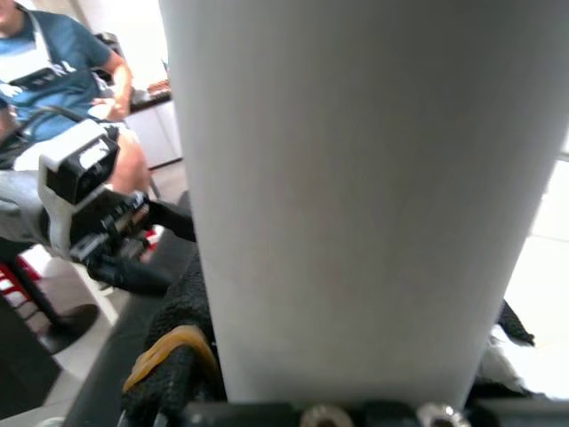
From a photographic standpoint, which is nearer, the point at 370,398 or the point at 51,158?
the point at 370,398

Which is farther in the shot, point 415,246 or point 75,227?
point 75,227

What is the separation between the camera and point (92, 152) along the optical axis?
24.2 cm

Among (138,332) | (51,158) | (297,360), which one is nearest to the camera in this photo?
(297,360)

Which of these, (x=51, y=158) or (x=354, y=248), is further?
(x=51, y=158)

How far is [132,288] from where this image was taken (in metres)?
0.248

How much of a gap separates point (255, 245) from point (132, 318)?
332mm

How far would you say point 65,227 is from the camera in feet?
0.842

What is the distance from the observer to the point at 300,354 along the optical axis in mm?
60

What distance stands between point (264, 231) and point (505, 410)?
0.145 feet

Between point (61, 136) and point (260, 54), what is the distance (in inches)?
9.61

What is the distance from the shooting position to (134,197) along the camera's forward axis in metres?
0.300

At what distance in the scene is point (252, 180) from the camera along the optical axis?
5.0cm

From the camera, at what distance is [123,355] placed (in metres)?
0.297

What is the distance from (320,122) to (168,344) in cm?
4.9

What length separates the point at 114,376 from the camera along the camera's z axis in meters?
0.279

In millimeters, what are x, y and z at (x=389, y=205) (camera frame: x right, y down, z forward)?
(14, 0, 47)

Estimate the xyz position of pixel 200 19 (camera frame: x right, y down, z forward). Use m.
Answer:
(-0.011, -0.024, 0.045)

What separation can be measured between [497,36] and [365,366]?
50 mm

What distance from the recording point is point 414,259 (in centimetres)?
5.1

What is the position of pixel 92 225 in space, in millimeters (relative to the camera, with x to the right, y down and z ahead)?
(-141, 12, 263)

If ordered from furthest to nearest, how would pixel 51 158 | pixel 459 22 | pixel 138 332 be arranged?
pixel 138 332 → pixel 51 158 → pixel 459 22

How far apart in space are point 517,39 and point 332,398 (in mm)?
60
